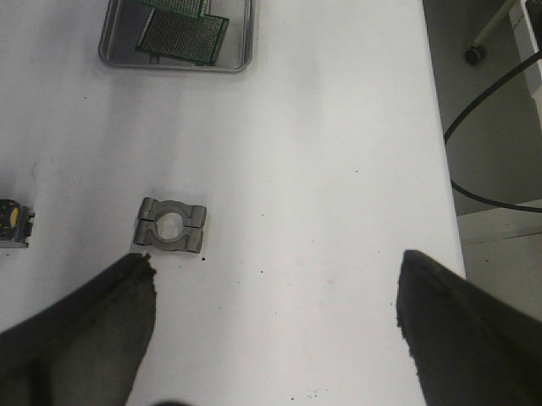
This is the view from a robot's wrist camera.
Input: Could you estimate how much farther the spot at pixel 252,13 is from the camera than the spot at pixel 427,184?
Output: 64 millimetres
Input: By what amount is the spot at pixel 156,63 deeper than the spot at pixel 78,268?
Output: 72 millimetres
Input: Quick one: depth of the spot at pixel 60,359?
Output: 69 millimetres
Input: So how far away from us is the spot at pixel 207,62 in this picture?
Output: 402 millimetres
